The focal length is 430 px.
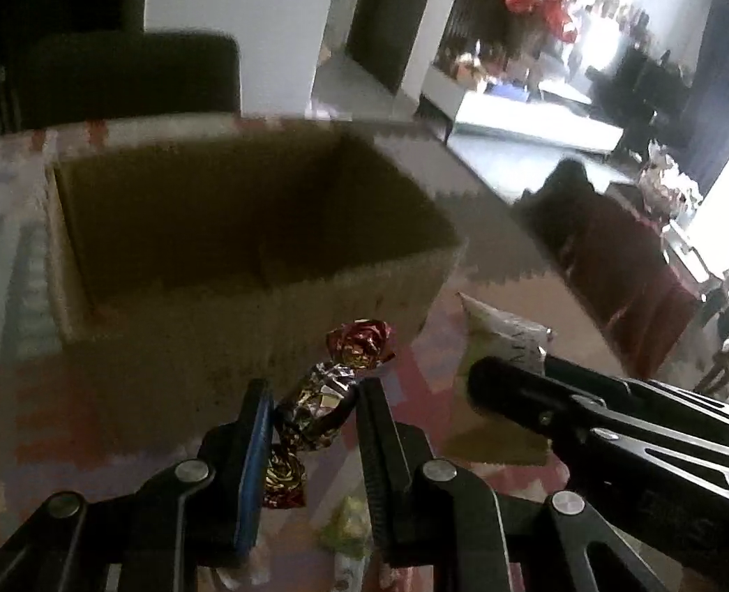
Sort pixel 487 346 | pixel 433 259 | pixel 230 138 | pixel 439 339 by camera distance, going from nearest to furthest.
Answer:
pixel 487 346 → pixel 433 259 → pixel 230 138 → pixel 439 339

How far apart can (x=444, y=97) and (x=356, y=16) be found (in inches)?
59.12

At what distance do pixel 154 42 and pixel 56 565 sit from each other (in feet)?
2.33

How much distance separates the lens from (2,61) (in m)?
0.86

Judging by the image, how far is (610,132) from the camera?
118.35 inches

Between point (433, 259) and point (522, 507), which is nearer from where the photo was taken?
point (522, 507)

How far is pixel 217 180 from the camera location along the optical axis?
11.54 inches

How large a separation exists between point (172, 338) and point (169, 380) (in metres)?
0.04

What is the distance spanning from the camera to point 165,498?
0.222 ft

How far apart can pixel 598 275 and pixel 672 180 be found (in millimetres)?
1809

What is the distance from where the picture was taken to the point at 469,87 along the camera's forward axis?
84.27 inches

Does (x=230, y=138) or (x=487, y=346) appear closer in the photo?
(x=487, y=346)

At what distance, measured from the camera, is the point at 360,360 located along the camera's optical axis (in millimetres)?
131

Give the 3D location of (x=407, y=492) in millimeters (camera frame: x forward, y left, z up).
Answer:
(79, -9, -39)

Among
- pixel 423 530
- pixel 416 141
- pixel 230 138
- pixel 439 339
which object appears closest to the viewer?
pixel 423 530

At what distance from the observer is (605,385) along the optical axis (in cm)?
15.2

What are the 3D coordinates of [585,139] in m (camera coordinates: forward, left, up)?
(2.949, -1.804, 1.215)

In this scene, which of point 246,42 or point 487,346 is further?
point 246,42

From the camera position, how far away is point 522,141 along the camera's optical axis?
277.6 centimetres

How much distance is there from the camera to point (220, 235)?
0.33 m

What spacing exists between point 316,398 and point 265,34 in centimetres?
141.4

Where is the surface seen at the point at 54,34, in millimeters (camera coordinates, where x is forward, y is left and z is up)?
(896, 949, 832)

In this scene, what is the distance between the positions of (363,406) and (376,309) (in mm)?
146
